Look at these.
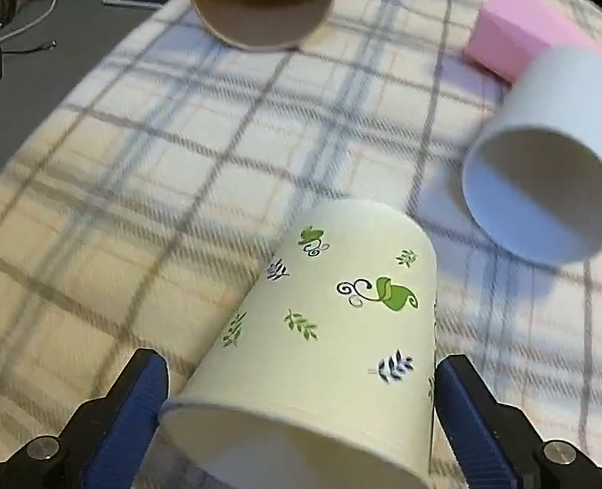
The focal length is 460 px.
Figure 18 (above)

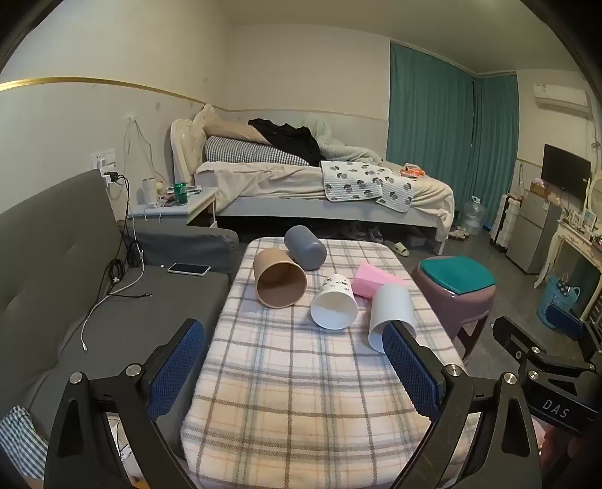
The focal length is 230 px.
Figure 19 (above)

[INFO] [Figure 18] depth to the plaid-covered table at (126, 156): 8.5 inches
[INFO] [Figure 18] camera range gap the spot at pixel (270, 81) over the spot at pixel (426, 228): 2.1 inches
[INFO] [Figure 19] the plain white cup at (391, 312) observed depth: 11.5 inches
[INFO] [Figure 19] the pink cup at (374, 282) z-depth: 15.5 inches
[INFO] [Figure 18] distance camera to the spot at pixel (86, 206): 7.7 inches
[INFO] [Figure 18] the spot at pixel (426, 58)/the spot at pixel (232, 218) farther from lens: the spot at pixel (426, 58)
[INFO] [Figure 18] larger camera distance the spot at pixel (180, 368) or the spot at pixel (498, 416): the spot at pixel (180, 368)
